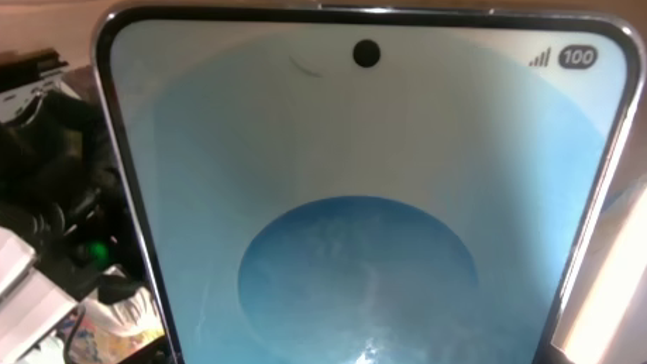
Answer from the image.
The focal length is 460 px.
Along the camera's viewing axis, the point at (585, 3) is 72.8 centimetres out.
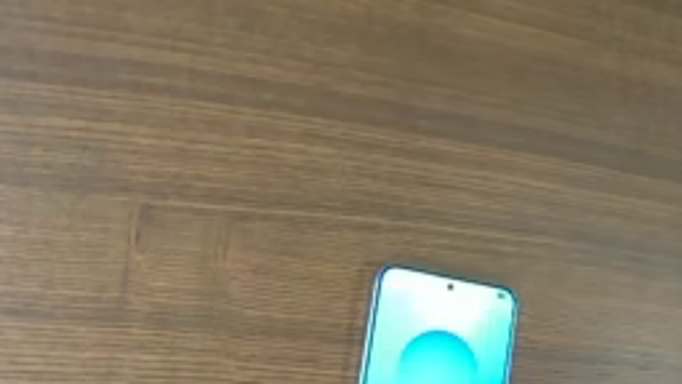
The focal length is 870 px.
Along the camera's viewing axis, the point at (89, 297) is 36.0 centimetres out.
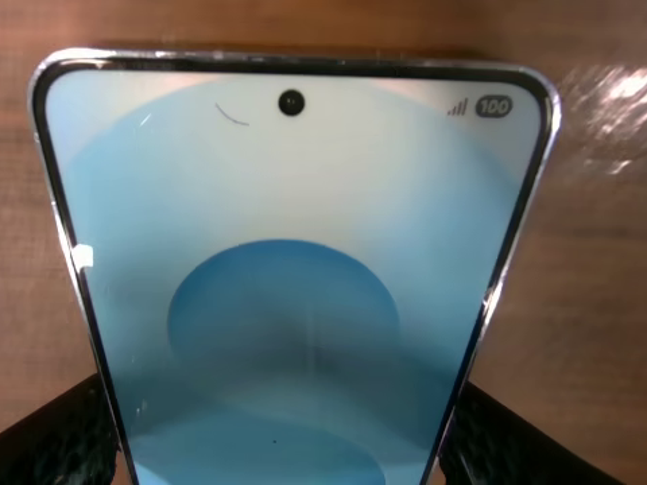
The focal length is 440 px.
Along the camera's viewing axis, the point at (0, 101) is 6.2 centimetres out.
